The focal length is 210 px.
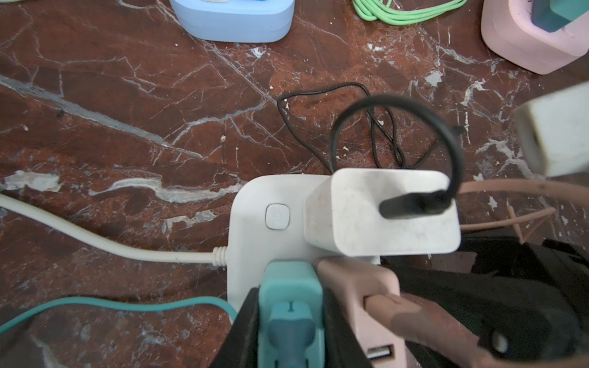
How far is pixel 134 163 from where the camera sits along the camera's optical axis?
151 mm

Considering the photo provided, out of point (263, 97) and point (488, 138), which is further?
point (488, 138)

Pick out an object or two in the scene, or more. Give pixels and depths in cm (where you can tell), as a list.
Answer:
- pink plug (359, 287): 7.8 cm
- white charger (382, 210): 8.1 cm
- table (127, 127): 15.5 cm
- socket (252, 251): 12.3 cm
- black cable (395, 127)

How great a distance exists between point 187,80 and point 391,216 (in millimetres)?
176

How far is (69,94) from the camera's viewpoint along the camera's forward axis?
0.499 feet

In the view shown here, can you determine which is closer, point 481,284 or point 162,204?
point 481,284

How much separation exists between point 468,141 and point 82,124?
327mm

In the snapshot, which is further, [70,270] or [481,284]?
[70,270]

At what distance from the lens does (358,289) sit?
0.255 ft

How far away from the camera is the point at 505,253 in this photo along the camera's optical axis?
121 mm

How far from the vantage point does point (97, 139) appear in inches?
5.91

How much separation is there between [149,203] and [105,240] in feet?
0.107

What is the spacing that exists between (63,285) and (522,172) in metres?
0.389

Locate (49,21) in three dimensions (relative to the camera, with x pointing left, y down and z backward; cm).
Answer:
(18.7, -11.5, -15.8)

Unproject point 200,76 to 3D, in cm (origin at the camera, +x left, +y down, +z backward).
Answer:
(7.6, -8.1, -16.9)

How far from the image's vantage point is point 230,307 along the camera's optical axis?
13.6cm

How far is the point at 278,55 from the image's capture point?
0.601 ft

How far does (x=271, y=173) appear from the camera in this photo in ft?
0.543
